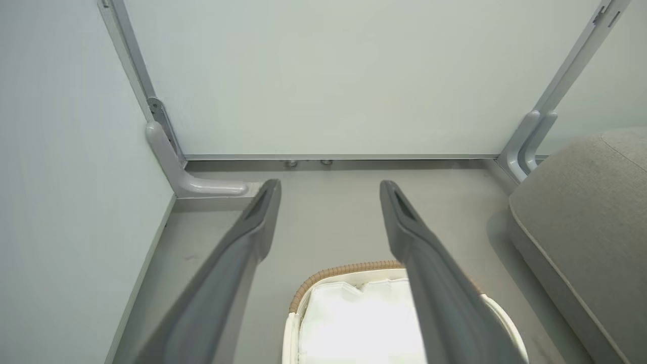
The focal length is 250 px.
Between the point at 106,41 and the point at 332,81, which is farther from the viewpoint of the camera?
the point at 332,81

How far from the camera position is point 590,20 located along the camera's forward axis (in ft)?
1.692

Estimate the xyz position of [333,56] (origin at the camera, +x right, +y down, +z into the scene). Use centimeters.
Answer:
(1.8, -24.4, 50.7)

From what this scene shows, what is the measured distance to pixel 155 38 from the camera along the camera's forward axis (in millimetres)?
441

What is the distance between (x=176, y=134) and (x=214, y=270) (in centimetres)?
62.4

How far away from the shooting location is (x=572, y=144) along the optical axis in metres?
0.456

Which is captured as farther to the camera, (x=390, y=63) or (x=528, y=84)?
(x=528, y=84)

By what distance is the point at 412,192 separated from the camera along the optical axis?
2.368 feet

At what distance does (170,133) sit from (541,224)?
2.696ft

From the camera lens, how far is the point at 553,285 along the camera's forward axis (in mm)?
464

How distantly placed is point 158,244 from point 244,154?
287 mm

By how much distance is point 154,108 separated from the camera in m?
0.527

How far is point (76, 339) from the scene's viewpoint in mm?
268

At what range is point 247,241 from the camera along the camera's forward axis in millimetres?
76

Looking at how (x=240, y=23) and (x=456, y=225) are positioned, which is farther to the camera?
(x=456, y=225)

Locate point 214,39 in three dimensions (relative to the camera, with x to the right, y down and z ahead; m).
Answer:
(-0.207, -0.254, 0.456)

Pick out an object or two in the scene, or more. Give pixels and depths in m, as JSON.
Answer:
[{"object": "basket", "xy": [323, 275], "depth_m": 0.367}, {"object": "seat", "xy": [581, 202], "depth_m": 0.405}]

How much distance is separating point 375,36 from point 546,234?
0.515 metres
